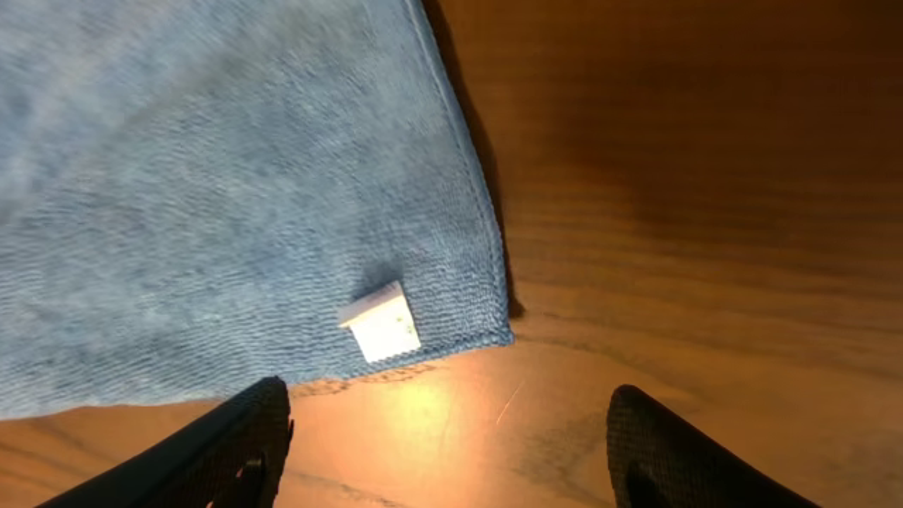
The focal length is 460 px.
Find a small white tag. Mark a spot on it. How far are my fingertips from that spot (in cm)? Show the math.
Where the fingertips would meet: pixel (446, 420), depth ≈ 9.5 cm
Small white tag: pixel (377, 318), depth ≈ 15.5 cm
Forward = object depth - fingertip depth = 15.5 - 9.5 = 6.0 cm
Right of the fingertips ≈ -2.3 cm
Down from the fingertips ≈ -1.2 cm
Total distance = sqrt(forward^2 + right^2 + down^2) = sqrt(6.0^2 + (-2.3)^2 + (-1.2)^2) = 6.5 cm
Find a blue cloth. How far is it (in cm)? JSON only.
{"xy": [243, 177], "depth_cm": 15.5}
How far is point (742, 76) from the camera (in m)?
0.12
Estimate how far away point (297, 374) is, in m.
0.17
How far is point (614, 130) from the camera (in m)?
0.13
